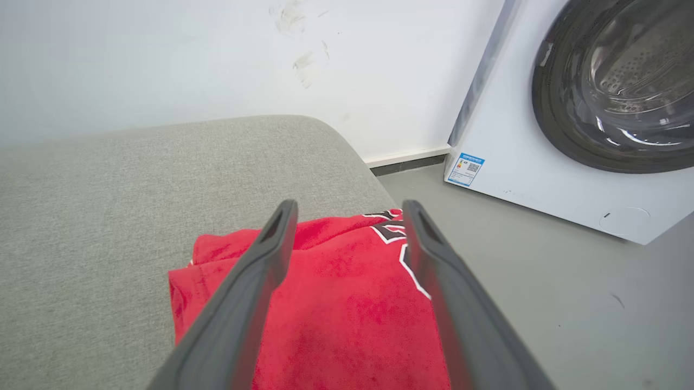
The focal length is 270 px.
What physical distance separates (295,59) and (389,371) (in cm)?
56.6

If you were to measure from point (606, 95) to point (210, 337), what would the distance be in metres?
0.80

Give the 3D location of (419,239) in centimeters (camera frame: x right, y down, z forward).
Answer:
(2.4, 1.5, 8.7)

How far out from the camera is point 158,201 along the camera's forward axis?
24.2cm

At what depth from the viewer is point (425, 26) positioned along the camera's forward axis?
600 mm

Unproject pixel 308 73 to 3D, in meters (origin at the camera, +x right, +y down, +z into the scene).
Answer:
(-0.082, -0.260, 0.574)

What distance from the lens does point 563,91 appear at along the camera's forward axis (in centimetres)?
55.3

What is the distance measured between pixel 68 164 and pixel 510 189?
0.92 metres

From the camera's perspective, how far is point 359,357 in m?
0.14

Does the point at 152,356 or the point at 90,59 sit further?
the point at 90,59

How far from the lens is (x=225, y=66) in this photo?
503 millimetres

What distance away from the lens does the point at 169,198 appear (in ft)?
0.81

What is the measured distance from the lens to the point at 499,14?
24.79 inches

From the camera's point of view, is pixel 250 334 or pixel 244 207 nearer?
pixel 250 334

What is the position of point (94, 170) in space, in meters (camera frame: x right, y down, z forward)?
(-0.261, -0.023, 0.263)

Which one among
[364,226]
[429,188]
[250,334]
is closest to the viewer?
[250,334]

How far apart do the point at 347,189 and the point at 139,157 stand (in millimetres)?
235

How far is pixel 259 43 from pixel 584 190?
2.829 feet

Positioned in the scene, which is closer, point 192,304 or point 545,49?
point 192,304

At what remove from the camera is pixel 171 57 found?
45.9 centimetres

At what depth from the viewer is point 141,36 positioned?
0.42 metres

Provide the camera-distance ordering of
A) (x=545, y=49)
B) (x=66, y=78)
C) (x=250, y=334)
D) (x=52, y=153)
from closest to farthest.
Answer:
(x=250, y=334) < (x=52, y=153) < (x=66, y=78) < (x=545, y=49)

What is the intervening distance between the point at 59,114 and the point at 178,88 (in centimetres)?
20.4
